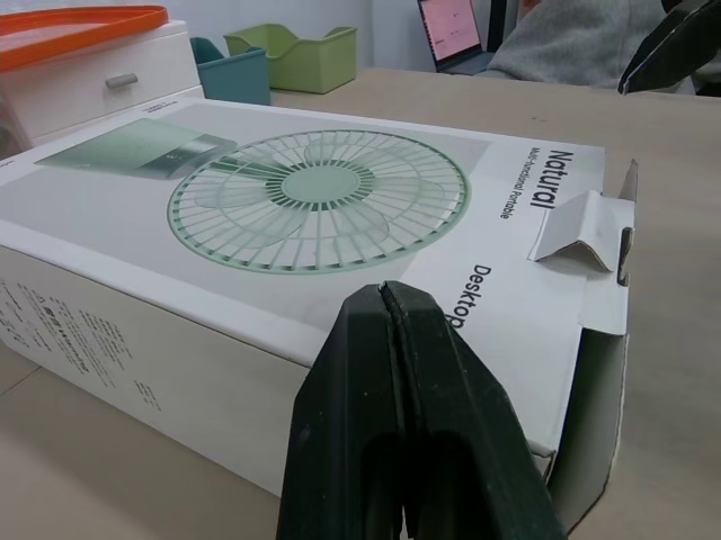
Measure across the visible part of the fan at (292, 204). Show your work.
True size ~ 10.8 cm
Opposite edges: (169, 219), (467, 184)
Apparent size = sqrt((467 - 169)**2 + (219 - 184)**2) = 300 px
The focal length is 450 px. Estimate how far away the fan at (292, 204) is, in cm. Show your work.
Distance from the camera = focal length * true size / apparent size = 450 * 10.8 / 300 = 16.2 cm
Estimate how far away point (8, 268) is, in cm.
15.4
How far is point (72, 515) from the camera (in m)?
0.152
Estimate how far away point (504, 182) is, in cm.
16.6
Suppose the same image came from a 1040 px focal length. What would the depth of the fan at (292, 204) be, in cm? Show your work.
Distance from the camera = focal length * true size / apparent size = 1040 * 10.8 / 300 = 37.4 cm
